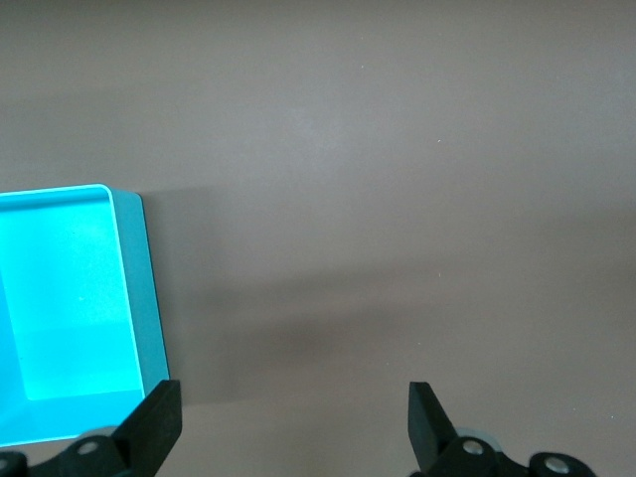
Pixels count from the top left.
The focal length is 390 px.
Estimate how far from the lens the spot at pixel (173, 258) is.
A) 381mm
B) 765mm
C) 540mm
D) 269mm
C
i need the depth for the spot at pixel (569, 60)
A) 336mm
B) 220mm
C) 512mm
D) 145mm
C
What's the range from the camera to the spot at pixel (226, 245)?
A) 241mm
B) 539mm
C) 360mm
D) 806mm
B
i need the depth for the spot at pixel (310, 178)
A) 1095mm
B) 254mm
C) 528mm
C
